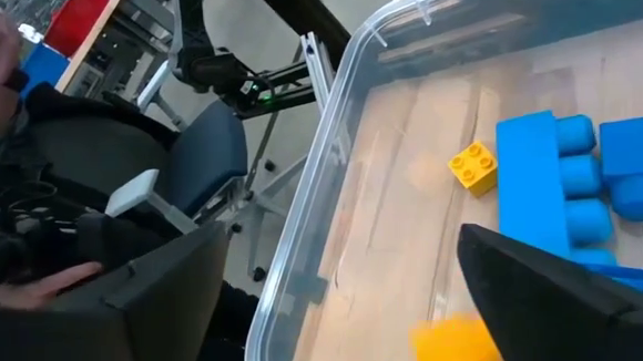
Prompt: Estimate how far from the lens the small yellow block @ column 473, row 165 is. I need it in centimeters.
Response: 29.4 cm

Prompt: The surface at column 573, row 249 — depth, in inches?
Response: 8.7 in

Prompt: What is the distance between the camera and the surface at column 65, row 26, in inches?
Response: 96.5 in

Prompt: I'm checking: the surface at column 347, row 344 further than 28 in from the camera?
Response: no

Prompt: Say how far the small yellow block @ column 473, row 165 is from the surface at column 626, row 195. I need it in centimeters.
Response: 10.0 cm

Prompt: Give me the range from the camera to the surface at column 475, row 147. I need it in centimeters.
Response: 30.0 cm

